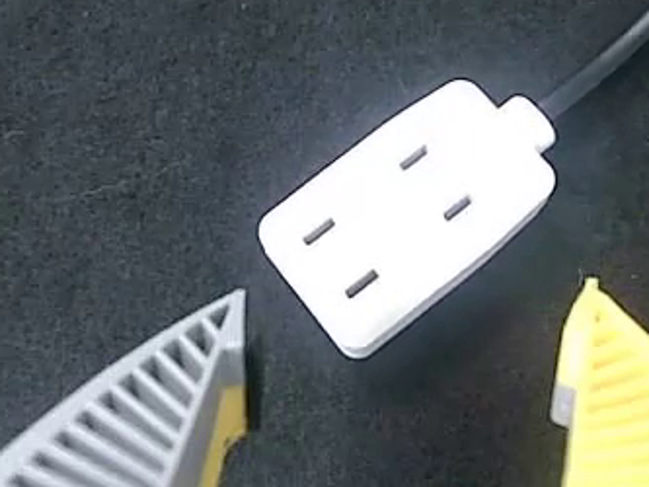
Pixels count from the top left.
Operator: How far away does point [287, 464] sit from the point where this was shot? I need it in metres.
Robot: 0.167 m
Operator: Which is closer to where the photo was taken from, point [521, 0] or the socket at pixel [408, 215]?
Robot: the socket at pixel [408, 215]
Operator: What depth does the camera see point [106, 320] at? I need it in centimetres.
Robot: 17.5 cm
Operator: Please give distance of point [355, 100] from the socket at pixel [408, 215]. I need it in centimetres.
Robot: 3.5 cm
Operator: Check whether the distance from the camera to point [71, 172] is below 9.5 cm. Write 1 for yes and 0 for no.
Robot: 0
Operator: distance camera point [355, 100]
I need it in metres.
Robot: 0.180 m
